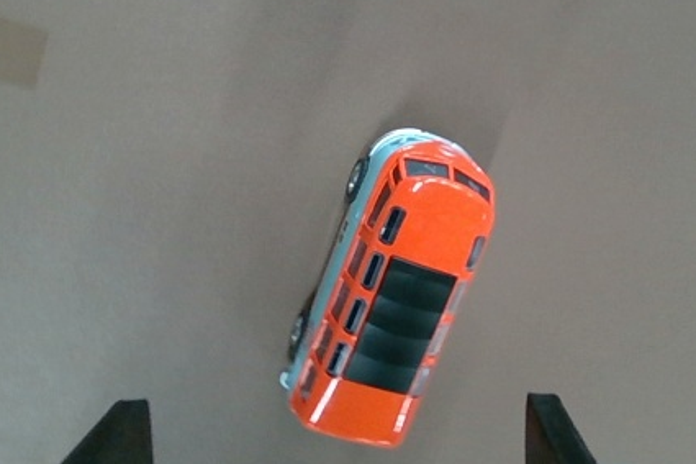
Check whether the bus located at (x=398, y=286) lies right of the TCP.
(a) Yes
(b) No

a

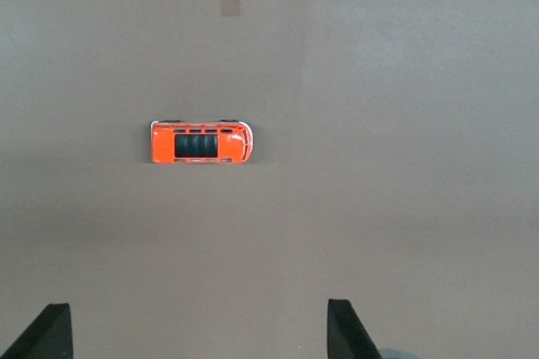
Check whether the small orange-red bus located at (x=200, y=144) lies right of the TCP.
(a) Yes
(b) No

b

